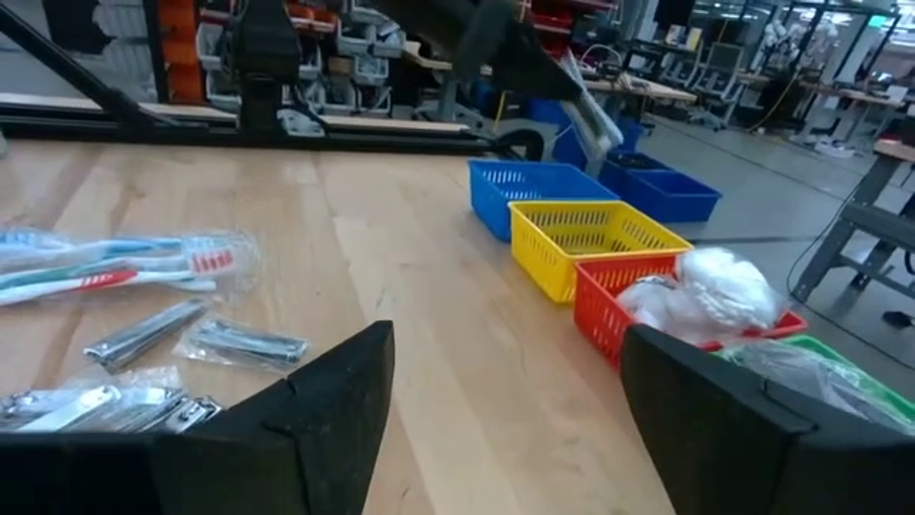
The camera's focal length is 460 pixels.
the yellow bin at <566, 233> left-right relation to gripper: right
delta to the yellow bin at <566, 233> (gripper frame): 105 mm to the right, then 94 mm down, then 384 mm forward
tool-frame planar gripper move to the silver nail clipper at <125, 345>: 216 mm to the left, then 92 mm down
